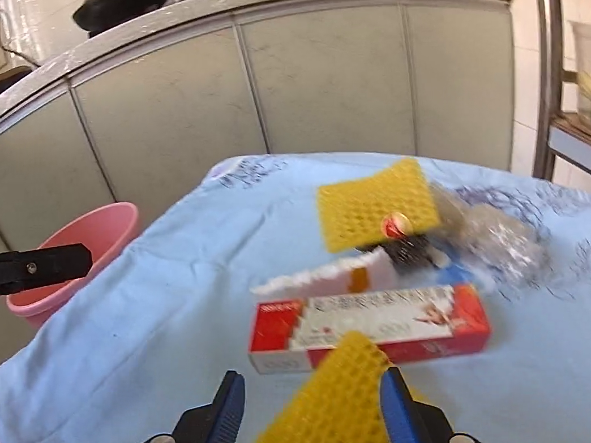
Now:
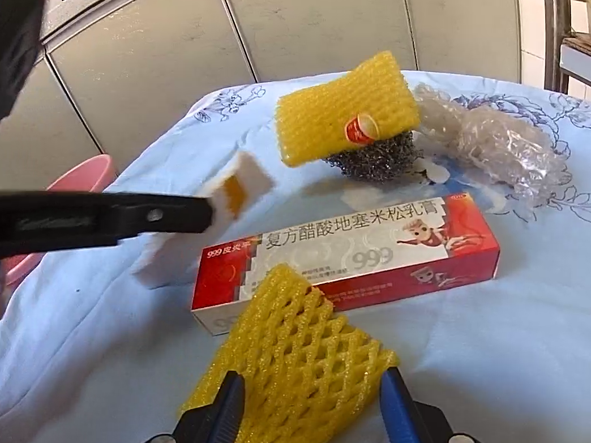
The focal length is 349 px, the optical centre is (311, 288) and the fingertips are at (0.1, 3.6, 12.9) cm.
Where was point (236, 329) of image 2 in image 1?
[284, 372]
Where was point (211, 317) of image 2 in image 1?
[263, 360]
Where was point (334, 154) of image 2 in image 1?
[371, 244]
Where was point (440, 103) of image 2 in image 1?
[449, 199]
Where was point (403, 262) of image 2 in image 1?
[417, 335]
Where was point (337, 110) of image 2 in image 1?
[373, 207]
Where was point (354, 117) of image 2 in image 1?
[389, 215]
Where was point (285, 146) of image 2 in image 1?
[329, 234]
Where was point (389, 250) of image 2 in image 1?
[407, 325]
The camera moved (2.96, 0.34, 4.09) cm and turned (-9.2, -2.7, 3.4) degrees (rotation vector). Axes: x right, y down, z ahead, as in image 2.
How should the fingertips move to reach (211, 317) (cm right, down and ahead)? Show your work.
In image 1: (263, 360)
Lens distortion: small
Corrected for the turn = (263, 360) rotated by (9.2, 2.7, -3.4) degrees = (283, 305)
Shift in x = 283 - 211 = 72 px
Pixels from centre = 283 - 311 = -28 px
Depth = (focal length × move right - pixels from centre × move ahead) / shift = (349 × 2.96 - (-28) × 4.09) / 72 = (1033.04 - (-114.52)) / 72 = 1147.56 / 72 = 15.9 cm
Right of the camera ≈ -4.7 cm
Down from the camera ≈ 1.3 cm
From the fingertips = (right, down, depth) - fingertips = (-4.7, 1.3, 15.9) - (0.1, 3.6, 12.9) = (-4.8, -2.3, 3.0) cm
Would closing now pinch that exact spot? no
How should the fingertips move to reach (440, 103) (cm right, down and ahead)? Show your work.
In image 1: (449, 199)
Lens distortion: too large to triangulate
Estimated depth ≈ 17.6 cm
Right of the camera ≈ 7.7 cm
Down from the camera ≈ -11.0 cm
From the fingertips = (right, down, depth) - fingertips = (7.7, -11.0, 17.6) - (0.1, 3.6, 12.9) = (7.6, -14.6, 4.7) cm
Would closing now pinch that exact spot? no
